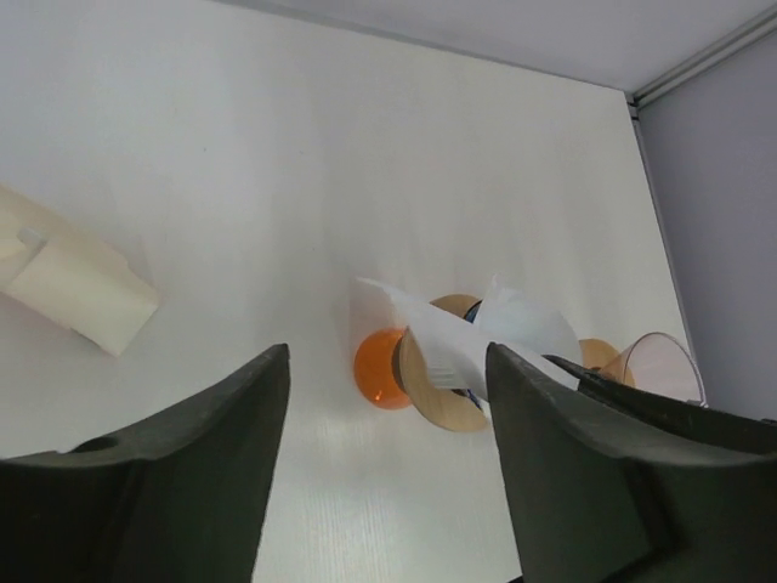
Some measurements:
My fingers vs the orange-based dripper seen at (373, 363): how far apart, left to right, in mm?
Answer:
It comes to 17 mm to the left.
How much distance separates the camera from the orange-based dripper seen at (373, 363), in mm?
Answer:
Looks like 491 mm.
